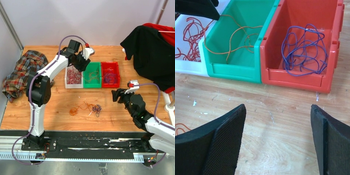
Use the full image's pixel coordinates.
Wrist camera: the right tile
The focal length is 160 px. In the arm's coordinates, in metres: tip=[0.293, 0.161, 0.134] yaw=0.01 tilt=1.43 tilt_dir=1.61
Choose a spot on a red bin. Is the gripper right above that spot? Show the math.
Red bin: pixel (296, 79)
Spot straight below the gripper: (297, 140)
Gap right in the image ≈ 0.008 m
Gap up in the image ≈ 0.088 m
Image right, in the arm's axes = (cos(yaw), sin(yaw)) = (cos(0.01), sin(0.01)) = (1.000, 0.010)
Image up, in the arm's axes = (-sin(yaw), cos(yaw)) = (-0.010, 1.000)
Move = gap right × image right + gap up × image up = 0.008 × (1.000, 0.010) + 0.088 × (-0.010, 1.000) = (0.007, 0.088) m
Goal = tip + move = (0.293, 0.161) + (0.007, 0.088) = (0.300, 0.249) m
Distance to move = √(0.007² + 0.088²) = 0.088 m
Lined up (within 0.02 m)? 0.088 ≥ 0.02, so no
